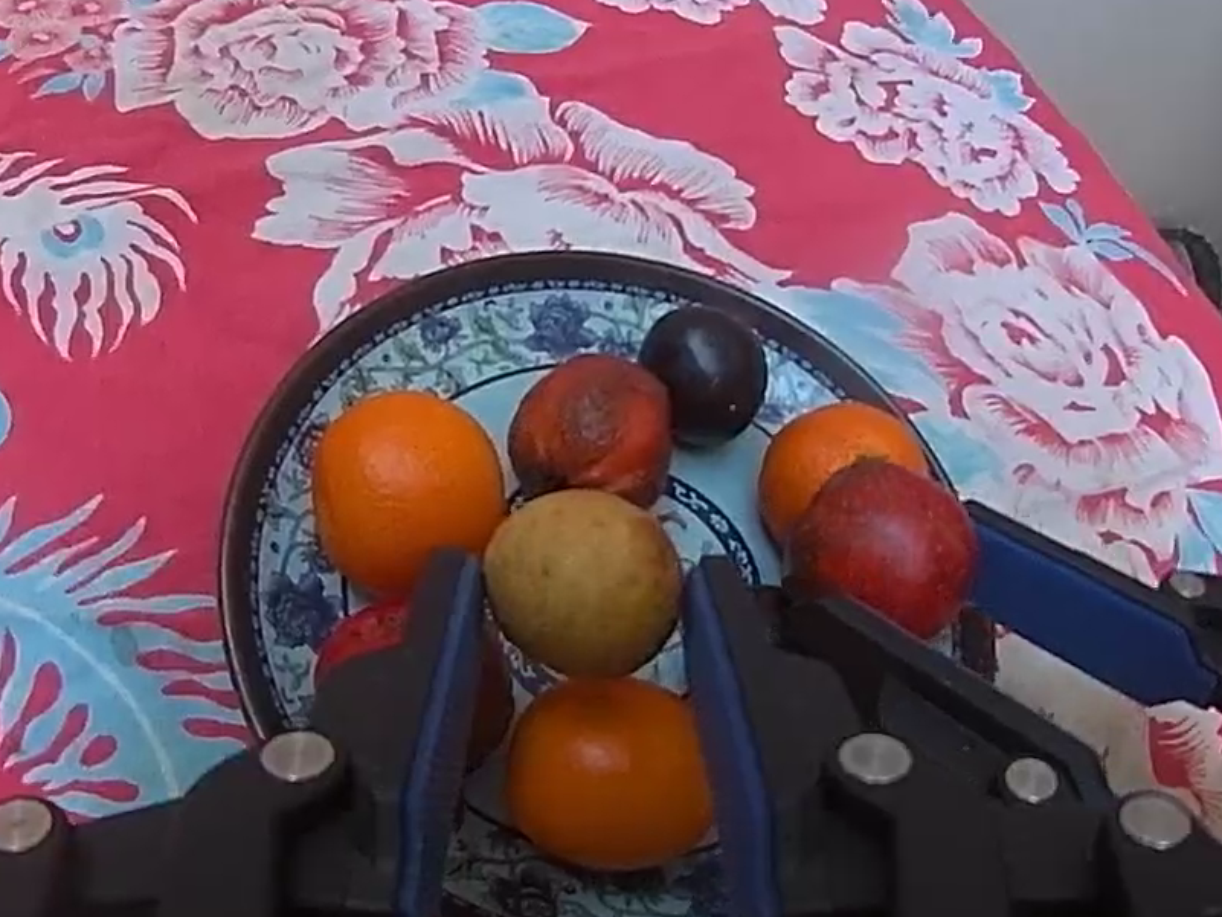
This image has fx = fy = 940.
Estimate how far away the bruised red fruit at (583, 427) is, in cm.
16.9
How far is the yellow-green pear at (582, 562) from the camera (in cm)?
12.5
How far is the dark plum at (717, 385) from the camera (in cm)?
19.3
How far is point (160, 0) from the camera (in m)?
0.263
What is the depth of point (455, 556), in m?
0.118
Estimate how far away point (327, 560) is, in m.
0.160
